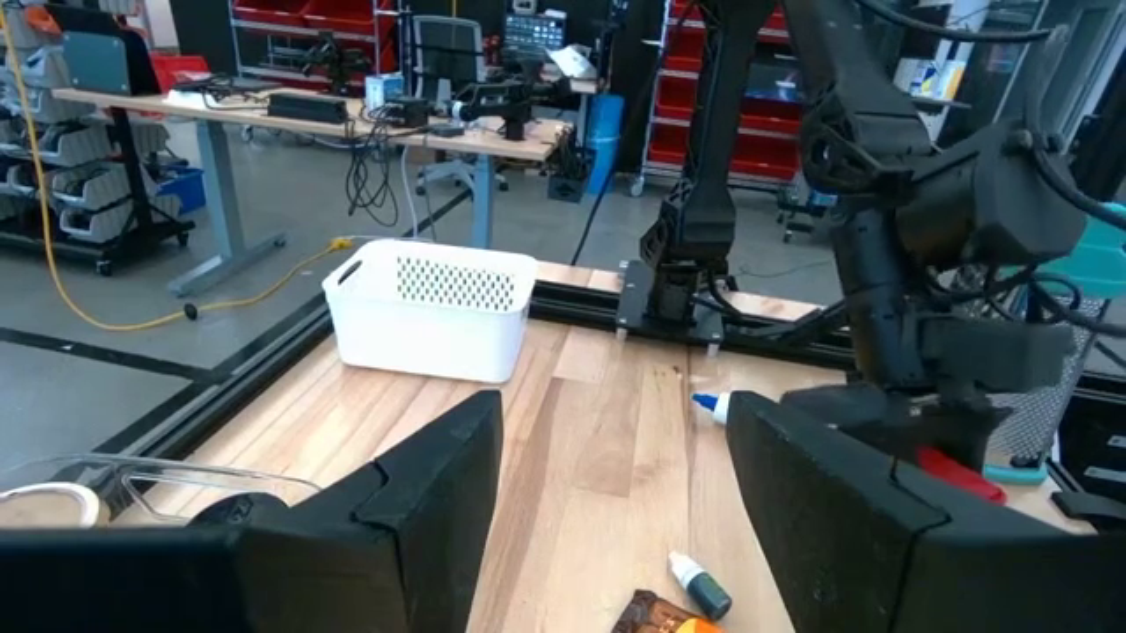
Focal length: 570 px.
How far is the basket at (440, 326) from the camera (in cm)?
53.0
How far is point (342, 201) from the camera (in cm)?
361.1
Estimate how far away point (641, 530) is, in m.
0.417
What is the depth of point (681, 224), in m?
0.598
